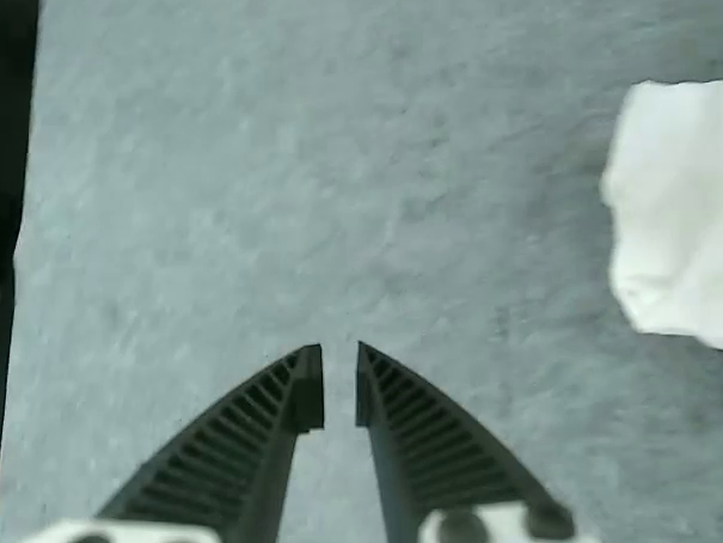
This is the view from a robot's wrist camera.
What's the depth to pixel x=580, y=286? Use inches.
11.2 in
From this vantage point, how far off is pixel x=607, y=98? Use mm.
288 mm
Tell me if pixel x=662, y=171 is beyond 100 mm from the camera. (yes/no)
yes
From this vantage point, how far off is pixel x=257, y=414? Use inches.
4.2 in
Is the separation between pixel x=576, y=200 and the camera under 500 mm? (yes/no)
yes
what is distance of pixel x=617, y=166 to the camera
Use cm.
28.1 cm
